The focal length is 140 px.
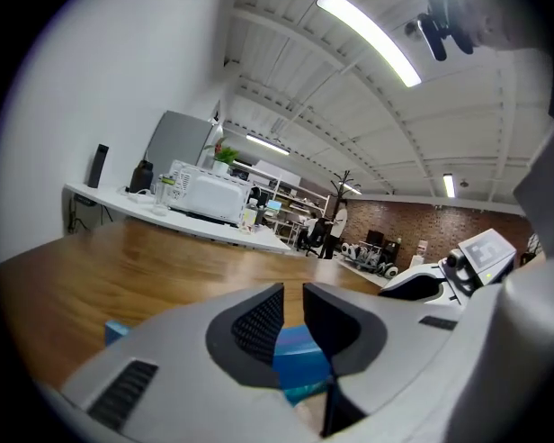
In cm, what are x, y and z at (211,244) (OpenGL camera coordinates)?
(-23.6, -8.4, -46.9)

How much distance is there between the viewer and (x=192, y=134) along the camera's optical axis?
93.6 centimetres

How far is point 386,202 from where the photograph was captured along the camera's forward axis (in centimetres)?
371.3

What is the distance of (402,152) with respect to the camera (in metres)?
1.926

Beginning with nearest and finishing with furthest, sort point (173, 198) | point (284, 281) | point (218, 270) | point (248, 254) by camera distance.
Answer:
1. point (218, 270)
2. point (284, 281)
3. point (248, 254)
4. point (173, 198)

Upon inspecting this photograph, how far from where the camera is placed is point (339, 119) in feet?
6.386

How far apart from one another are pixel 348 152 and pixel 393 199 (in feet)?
7.912

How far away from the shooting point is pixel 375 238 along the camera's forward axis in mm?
3689

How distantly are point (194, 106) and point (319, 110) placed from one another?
199.1 cm

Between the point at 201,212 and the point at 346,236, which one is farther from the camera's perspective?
the point at 346,236

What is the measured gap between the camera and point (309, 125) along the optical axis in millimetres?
2356

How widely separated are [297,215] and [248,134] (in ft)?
8.279

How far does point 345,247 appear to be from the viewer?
3606 millimetres

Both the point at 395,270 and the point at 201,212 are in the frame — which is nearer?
the point at 201,212

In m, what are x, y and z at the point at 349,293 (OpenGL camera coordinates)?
(0.048, -0.049, -0.078)

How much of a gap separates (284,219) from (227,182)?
11.086 ft

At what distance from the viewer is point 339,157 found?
3.205 metres

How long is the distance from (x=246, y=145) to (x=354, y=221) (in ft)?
14.725

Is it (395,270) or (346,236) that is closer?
(395,270)

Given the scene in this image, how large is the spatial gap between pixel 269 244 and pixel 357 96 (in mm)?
2360

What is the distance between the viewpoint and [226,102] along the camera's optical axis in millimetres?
1674

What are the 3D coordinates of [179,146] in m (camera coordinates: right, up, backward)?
(-0.826, 0.612, -0.920)

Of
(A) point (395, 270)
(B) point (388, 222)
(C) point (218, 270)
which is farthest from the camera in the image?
(B) point (388, 222)
